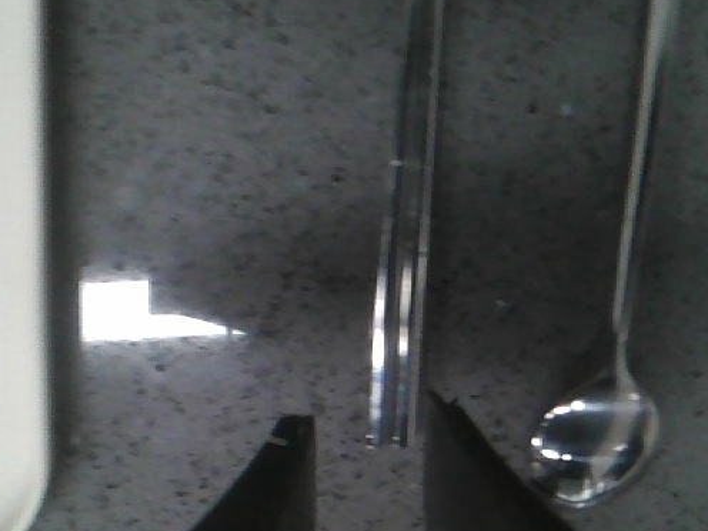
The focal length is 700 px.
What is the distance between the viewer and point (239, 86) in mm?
186

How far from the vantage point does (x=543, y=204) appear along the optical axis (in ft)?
0.643

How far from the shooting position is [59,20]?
0.180 metres

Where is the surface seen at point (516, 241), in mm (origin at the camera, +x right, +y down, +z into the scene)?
(45, -7, 197)

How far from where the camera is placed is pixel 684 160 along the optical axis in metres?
0.197

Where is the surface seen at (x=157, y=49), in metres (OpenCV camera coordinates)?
(-0.050, -0.056, 0.183)

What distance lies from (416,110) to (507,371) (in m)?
0.079

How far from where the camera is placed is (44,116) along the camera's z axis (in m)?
0.182

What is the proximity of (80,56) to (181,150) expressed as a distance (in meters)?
0.034

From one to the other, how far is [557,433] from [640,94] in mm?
98

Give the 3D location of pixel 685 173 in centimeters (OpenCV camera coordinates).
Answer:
(9.3, -2.6, 19.7)

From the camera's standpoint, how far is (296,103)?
0.187m

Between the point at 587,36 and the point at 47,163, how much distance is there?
5.75 inches

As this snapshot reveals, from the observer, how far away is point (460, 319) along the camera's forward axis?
19.9 cm

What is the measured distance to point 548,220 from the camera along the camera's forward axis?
0.645ft

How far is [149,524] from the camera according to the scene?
20.2cm

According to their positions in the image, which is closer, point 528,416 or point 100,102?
point 100,102

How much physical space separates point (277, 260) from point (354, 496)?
0.073 m

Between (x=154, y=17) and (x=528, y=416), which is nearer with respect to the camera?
(x=154, y=17)

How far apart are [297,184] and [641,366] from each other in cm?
11.3
